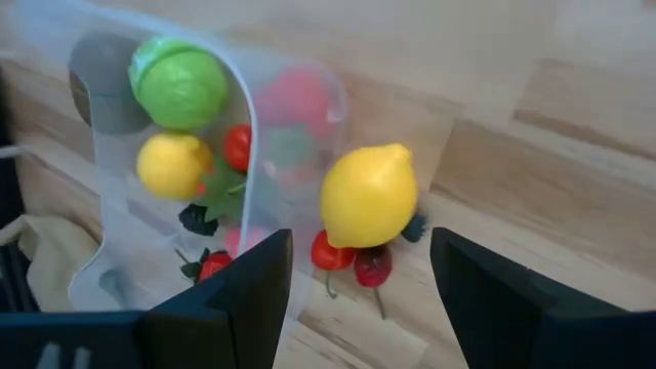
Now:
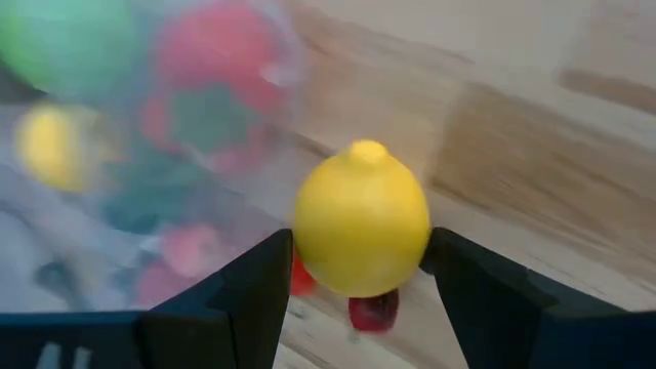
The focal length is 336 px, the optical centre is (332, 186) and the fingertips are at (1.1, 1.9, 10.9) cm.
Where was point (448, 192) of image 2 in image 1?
[442, 192]
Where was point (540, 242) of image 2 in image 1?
[509, 228]
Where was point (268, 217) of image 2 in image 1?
[310, 221]
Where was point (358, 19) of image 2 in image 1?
[384, 78]
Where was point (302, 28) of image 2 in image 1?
[346, 83]
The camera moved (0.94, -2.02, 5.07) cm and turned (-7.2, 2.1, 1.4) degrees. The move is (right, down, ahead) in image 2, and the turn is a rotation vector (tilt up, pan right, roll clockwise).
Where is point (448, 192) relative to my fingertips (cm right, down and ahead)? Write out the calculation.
In image 1: (442, 192)
Lens distortion: small
Without the rotation = (442, 192) rotated by (7.2, -2.1, -1.4) degrees = (429, 147)
Shift in y = 147 - 192 = -45 px
Pixels from centre = 147 - 186 = -39 px
Depth = (focal length × move down - pixels from centre × move ahead) / shift = (336 × (-2.02) - (-39) × 5.07) / (-45) = (-678.72 - (-197.73)) / (-45) = -480.99 / (-45) = 10.7 cm
Right of the camera = (x - centre x) × depth / focal length = (448 - 332) × 10.7 / 336 = 3.7 cm
Down from the camera = (y - centre y) × depth / focal length = (192 - 186) × 10.7 / 336 = 0.2 cm
From the fingertips = (right, down, depth) - fingertips = (3.7, 0.2, 10.7) - (1.1, 1.9, 10.9) = (2.6, -1.7, -0.2) cm
Between the fingers? maybe
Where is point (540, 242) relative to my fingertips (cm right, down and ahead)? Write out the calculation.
In image 1: (509, 228)
Lens distortion: small
Without the rotation = (509, 228) rotated by (7.2, -2.1, -1.4) degrees = (493, 181)
Shift in y = 181 - 242 = -61 px
Pixels from centre = 181 - 186 = -5 px
Depth = (focal length × move down - pixels from centre × move ahead) / shift = (336 × (-2.02) - (-5) × 5.07) / (-61) = (-678.72 - (-25.35)) / (-61) = -653.37 / (-61) = 10.7 cm
Right of the camera = (x - centre x) × depth / focal length = (540 - 332) × 10.7 / 336 = 6.6 cm
Down from the camera = (y - centre y) × depth / focal length = (242 - 186) × 10.7 / 336 = 1.8 cm
From the fingertips = (right, down, depth) - fingertips = (6.6, 1.8, 10.7) - (1.1, 1.9, 10.9) = (5.5, -0.1, -0.2) cm
Between the fingers? no
